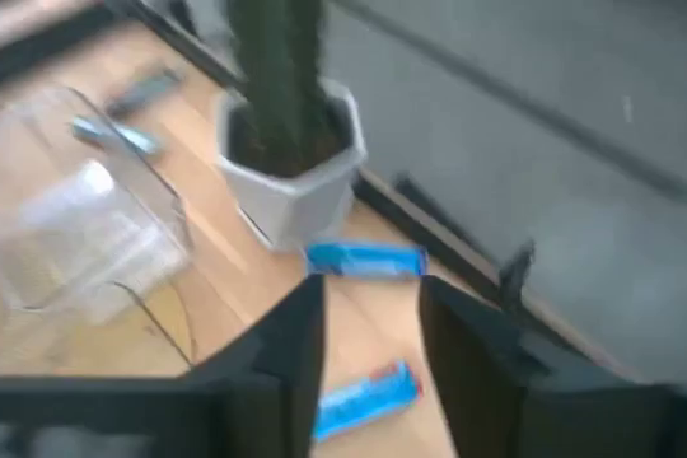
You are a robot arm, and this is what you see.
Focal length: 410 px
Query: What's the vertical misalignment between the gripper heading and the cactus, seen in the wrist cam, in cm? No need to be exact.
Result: up 8
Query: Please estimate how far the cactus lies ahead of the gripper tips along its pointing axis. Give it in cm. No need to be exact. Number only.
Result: 17
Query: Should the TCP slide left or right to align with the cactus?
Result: left
